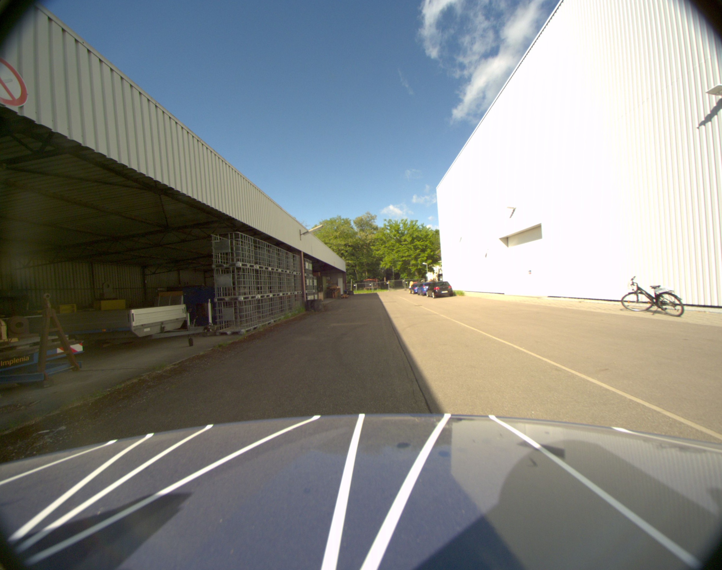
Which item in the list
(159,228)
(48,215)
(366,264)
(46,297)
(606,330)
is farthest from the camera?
(366,264)

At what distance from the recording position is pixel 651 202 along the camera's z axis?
8.84 m

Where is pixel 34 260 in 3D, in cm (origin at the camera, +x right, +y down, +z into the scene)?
(-1695, -144, 1310)

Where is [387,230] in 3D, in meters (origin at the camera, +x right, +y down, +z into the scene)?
(5.64, -12.76, 56.78)

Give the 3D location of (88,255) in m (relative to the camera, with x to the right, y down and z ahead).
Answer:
(-16.60, -1.99, 15.37)

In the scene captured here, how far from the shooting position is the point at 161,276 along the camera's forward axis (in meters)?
22.5

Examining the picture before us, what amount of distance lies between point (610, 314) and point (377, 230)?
54.5 metres

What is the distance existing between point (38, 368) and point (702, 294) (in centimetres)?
1588

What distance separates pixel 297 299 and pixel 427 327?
9372mm

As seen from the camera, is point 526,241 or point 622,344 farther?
point 526,241

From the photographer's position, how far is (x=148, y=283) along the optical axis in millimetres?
21170

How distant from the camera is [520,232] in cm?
1675

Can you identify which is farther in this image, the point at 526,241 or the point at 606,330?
the point at 526,241

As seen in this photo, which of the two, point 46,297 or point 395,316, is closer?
point 395,316

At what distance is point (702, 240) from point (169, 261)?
29088 millimetres

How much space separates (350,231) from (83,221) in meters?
44.3

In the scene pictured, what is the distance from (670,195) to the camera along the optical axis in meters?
8.24

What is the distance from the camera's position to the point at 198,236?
15.0 meters

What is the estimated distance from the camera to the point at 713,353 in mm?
4742

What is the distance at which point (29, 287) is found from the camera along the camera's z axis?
13831 millimetres

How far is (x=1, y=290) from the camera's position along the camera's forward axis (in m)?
12.8

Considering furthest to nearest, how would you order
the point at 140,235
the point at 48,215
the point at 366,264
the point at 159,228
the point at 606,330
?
1. the point at 366,264
2. the point at 140,235
3. the point at 159,228
4. the point at 48,215
5. the point at 606,330

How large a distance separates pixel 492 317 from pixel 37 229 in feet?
63.6
